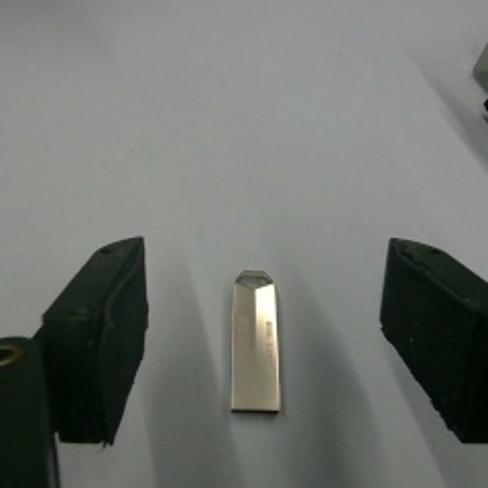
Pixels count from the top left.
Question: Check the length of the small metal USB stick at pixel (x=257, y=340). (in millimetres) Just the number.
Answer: 38

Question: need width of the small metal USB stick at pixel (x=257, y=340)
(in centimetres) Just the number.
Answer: 1.2

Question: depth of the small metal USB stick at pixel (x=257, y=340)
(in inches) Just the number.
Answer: 4.7

